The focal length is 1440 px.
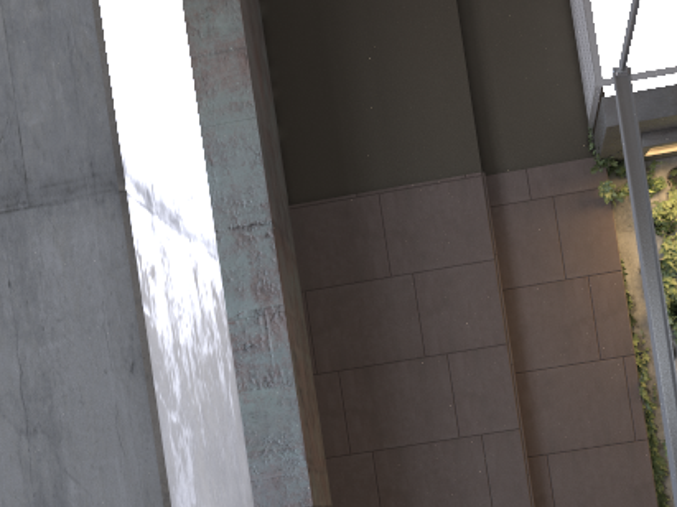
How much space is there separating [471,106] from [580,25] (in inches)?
30.0

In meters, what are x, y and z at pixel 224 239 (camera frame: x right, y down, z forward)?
(-0.62, -0.07, 7.96)

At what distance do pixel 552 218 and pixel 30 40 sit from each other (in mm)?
7208

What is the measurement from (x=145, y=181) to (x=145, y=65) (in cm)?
19

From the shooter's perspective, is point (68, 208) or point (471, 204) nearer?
point (68, 208)

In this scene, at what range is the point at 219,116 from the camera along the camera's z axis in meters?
8.08

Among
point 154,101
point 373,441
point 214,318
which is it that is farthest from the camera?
point 373,441

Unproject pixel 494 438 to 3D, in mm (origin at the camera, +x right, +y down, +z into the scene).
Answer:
(915, 1078, 8390)

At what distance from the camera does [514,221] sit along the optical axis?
28.6 ft

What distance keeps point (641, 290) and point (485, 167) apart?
119 cm

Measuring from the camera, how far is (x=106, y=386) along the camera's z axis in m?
1.58

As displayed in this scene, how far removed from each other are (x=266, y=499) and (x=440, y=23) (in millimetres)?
3061

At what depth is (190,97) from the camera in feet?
6.91

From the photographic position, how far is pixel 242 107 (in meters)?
8.08

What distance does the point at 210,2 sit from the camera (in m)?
8.20

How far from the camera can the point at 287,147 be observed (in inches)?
348

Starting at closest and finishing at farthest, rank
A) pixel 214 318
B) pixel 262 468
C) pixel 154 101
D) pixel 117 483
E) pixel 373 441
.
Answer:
pixel 117 483, pixel 154 101, pixel 214 318, pixel 262 468, pixel 373 441

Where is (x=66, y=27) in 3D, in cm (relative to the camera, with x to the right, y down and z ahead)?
(-30, -25, 166)

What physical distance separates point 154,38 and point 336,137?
692 centimetres

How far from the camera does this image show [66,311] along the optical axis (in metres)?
1.60

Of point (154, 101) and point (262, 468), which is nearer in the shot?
point (154, 101)

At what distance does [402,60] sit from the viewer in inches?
348

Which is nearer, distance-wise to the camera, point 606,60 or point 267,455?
point 267,455
